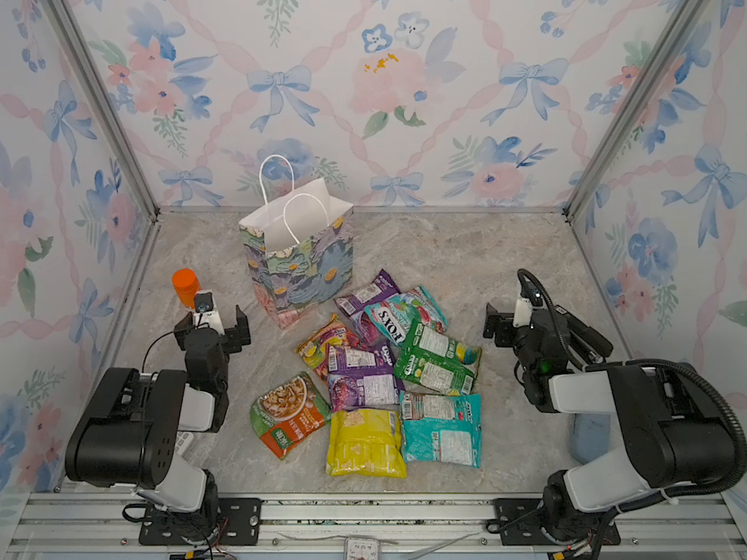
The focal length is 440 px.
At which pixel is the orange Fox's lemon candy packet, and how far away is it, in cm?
(314, 349), 92.9 cm
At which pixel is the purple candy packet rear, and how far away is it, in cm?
(383, 287), 103.1 cm
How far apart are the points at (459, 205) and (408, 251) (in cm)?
24.0
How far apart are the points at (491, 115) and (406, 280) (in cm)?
44.4
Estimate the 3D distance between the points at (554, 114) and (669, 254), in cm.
39.7
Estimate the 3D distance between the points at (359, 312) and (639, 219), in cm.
67.5
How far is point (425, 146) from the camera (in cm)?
111.9
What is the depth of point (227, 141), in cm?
110.0
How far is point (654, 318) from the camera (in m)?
0.951
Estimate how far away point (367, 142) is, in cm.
110.6
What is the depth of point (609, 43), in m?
0.916
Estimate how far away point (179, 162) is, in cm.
114.8
